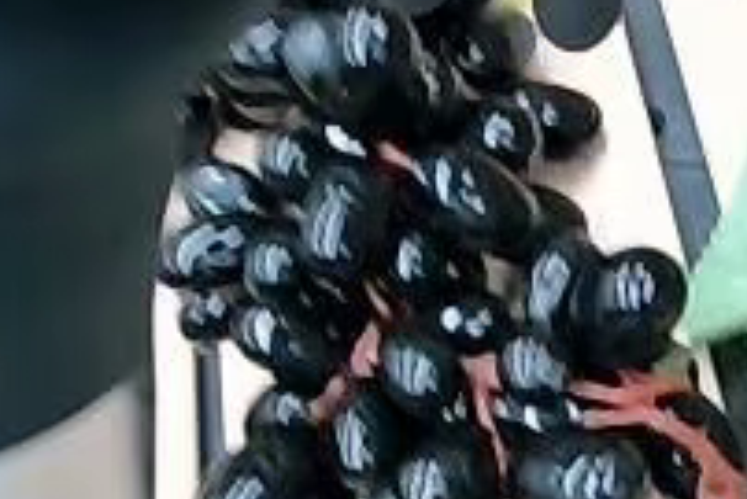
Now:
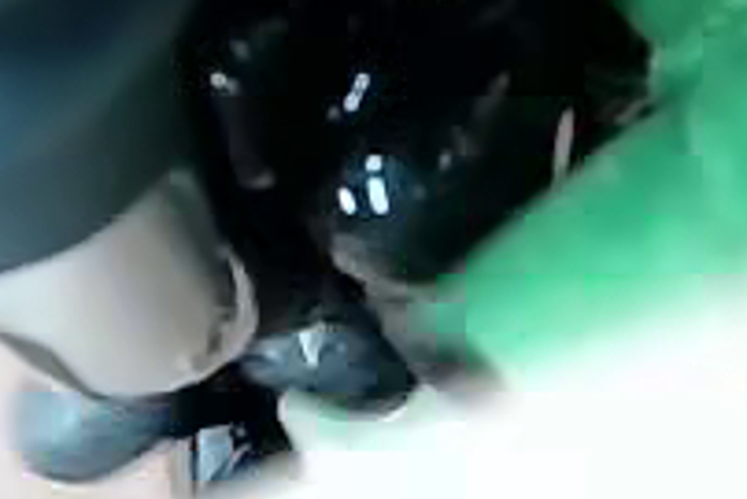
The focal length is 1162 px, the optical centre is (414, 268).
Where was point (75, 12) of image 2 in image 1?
on the gripper
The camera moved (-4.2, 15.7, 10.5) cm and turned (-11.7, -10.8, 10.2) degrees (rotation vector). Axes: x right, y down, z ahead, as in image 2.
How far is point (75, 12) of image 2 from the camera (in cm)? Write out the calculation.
Match in image 1: it moves with the camera, so can't triangulate
Estimated depth ≈ 6.8 cm
